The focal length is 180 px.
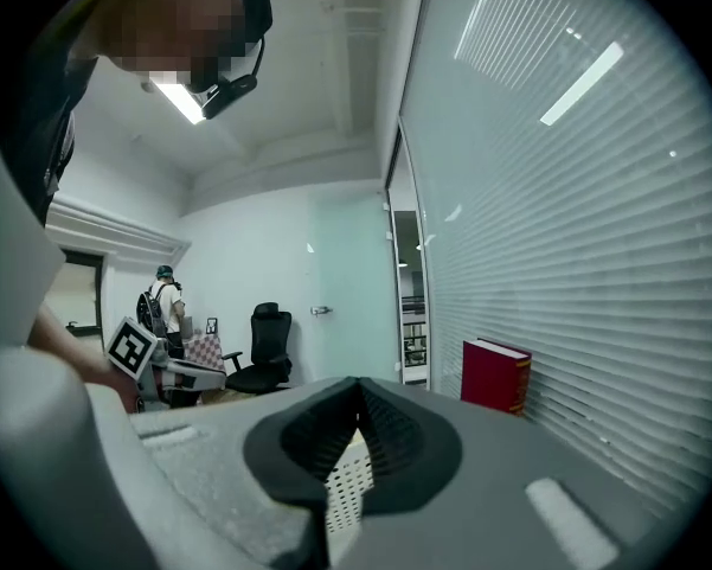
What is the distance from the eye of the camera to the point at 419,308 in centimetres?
219.7

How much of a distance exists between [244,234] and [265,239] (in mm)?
354

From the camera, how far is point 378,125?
1.81 m

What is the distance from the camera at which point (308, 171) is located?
7.199 ft

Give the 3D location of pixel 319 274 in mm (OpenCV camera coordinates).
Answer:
(-411, -120, 1971)

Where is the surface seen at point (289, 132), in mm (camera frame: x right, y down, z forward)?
(-1001, -2307, 2135)

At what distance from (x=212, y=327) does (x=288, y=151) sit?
2.74 m

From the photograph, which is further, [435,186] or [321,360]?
[321,360]

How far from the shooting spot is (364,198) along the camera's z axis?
2.01m

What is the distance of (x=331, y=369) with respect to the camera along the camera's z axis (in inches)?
74.49

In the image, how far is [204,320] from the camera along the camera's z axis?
2029 mm

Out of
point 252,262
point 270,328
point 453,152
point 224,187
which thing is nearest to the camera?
point 453,152

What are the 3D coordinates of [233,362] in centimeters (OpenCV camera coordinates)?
(-127.6, 79.6, 156.4)

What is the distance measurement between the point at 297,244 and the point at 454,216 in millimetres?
1759

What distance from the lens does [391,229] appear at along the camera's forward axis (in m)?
1.96

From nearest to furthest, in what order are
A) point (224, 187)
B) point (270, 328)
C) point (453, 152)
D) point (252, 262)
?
1. point (453, 152)
2. point (270, 328)
3. point (252, 262)
4. point (224, 187)

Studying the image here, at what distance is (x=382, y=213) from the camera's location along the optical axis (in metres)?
1.98

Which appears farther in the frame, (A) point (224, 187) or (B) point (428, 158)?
(A) point (224, 187)

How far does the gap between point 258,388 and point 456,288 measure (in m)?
1.62

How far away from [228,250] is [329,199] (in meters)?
1.50

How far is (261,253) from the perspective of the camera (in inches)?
80.06

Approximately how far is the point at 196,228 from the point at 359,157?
8.706 ft

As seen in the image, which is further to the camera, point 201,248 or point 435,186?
point 201,248
